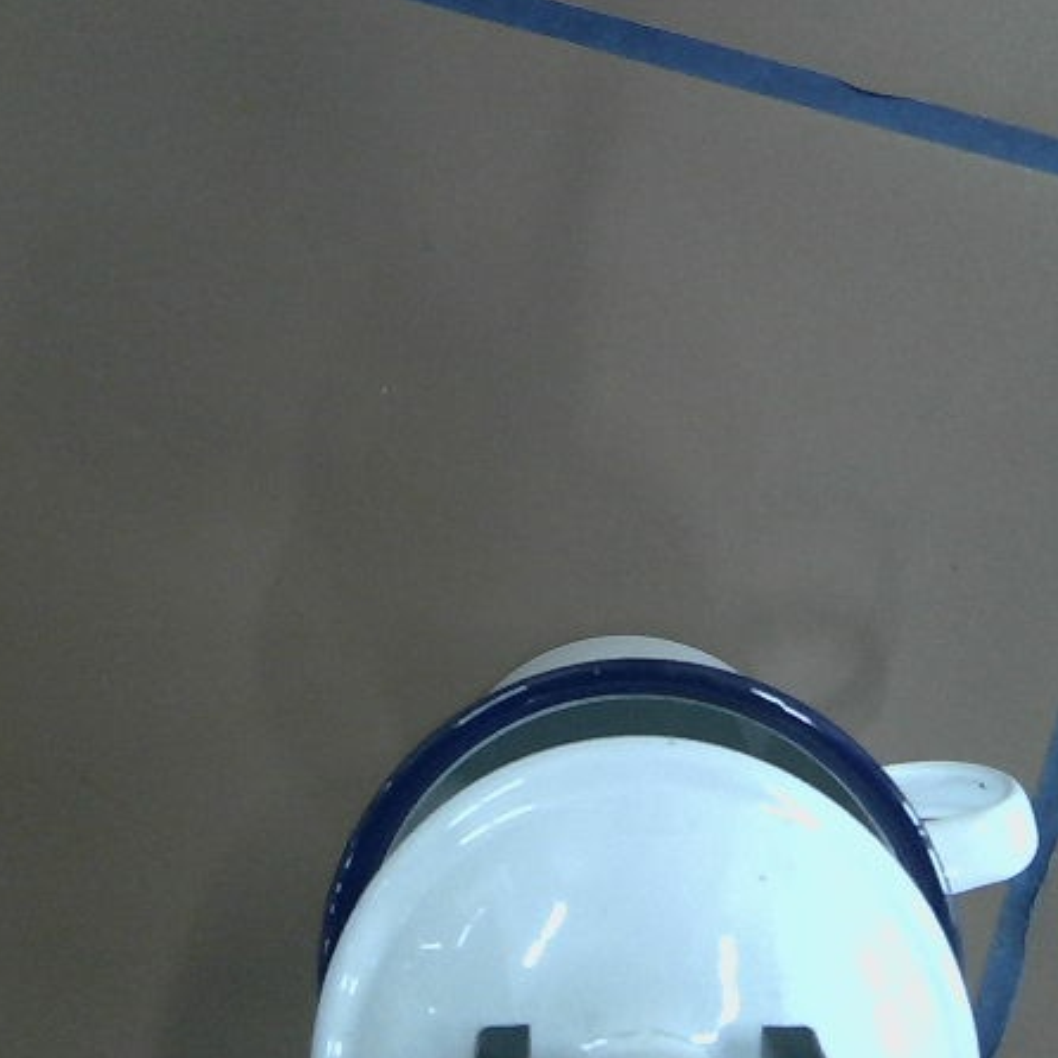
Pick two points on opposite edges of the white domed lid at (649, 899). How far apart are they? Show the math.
Physical size ≈ 8.3 cm
Opposite edges: (359, 899), (923, 899)
Size in the image = 923 - 359 = 564 px
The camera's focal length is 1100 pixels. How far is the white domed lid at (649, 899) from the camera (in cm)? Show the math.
Depth = focal length × physical size / size in the image = 1100 × 8.3 / 564 = 16.2 cm
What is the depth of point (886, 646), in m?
0.287
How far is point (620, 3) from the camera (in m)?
0.292
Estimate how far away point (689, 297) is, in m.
0.290
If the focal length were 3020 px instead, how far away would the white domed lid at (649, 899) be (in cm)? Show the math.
Depth = focal length × physical size / size in the image = 3020 × 8.3 / 564 = 44.4 cm
